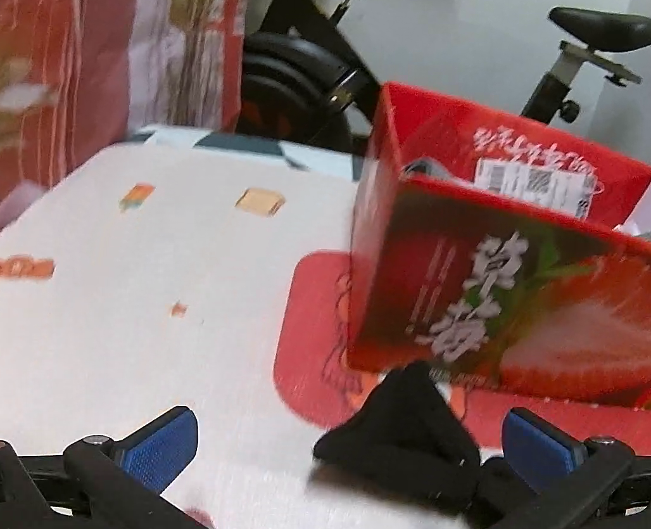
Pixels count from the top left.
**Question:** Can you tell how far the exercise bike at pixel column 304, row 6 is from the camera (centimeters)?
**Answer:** Its depth is about 86.0 cm.

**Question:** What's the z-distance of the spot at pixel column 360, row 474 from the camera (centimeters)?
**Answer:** Around 20.6 cm.

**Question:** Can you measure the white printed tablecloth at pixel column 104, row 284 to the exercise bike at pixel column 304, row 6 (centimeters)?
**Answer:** Looks like 78.0 cm.

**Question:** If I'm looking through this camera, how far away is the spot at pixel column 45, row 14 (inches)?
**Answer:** 11.6 in from the camera.

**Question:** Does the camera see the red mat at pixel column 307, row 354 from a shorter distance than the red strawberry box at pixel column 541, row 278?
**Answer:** nope

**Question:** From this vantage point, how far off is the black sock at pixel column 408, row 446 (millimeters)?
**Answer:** Maybe 213 mm.

